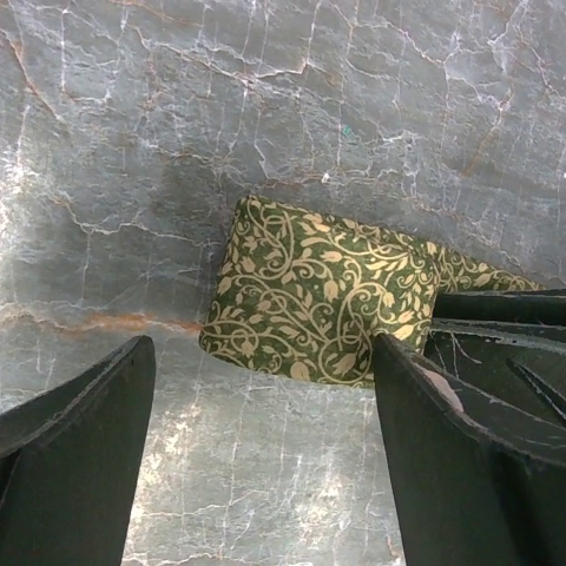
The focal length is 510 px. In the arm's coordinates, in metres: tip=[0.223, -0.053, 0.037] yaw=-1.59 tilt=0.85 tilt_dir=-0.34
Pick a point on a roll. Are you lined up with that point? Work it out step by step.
Roll: pixel (315, 289)
Where the gripper would land if it went straight down: (261, 348)
Gap right in the image ≈ 0.016 m
Gap up in the image ≈ 0.017 m
Image right, in the arm's axes = (cos(yaw), sin(yaw)) = (cos(-1.59), sin(-1.59)) = (-0.019, -1.000)
Image up, in the arm's axes = (-sin(yaw), cos(yaw)) = (1.000, -0.019)
Move = gap right × image right + gap up × image up = 0.016 × (-0.019, -1.000) + 0.017 × (1.000, -0.019) = (0.017, -0.016) m
Goal = tip + move = (0.223, -0.053) + (0.017, -0.016) = (0.240, -0.069) m
Length of the move = √(0.017² + (-0.016)²) = 0.023 m
Lined up (within 0.02 m)? 0.023 ≥ 0.02, so no
